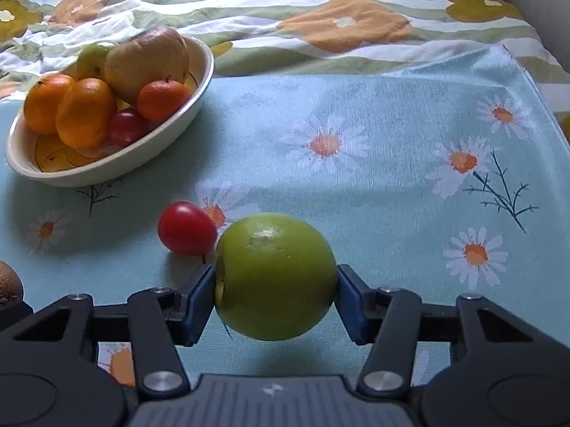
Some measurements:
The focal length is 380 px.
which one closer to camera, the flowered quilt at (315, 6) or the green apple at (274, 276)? The green apple
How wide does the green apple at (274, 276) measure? Approx. 4.2 cm
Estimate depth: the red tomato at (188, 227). Approx. 20.6 cm
